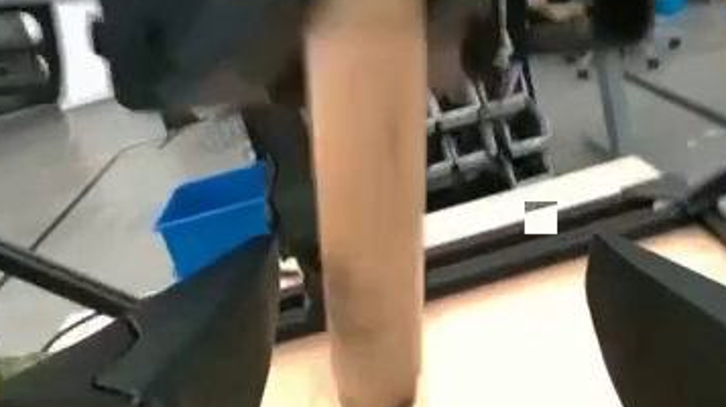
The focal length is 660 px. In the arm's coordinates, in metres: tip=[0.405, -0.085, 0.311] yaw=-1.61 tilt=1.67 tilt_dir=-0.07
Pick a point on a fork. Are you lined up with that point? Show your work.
Fork: pixel (363, 102)
Where the gripper would land if lowered vertically: (428, 259)
Offset right in the image ≈ -0.003 m
Offset up in the image ≈ -0.012 m, ignoring height (the point only appears above the landing spot because of the viewpoint)
Image right, in the arm's axes = (cos(yaw), sin(yaw)) = (cos(-1.61), sin(-1.61)) = (-0.039, -0.999)
Image up, in the arm's axes = (-sin(yaw), cos(yaw)) = (0.999, -0.039)
Move = offset right · image right + offset up · image up = -0.003 · (-0.039, -0.999) + (-0.012) · (0.999, -0.039) = (-0.012, 0.003) m
Goal = tip + move = (0.405, -0.085) + (-0.012, 0.003) = (0.393, -0.082) m
Length of the move = √((-0.012)² + 0.003²) = 0.012 m
Lined up (within 0.02 m)? 0.012 < 0.02, so yes
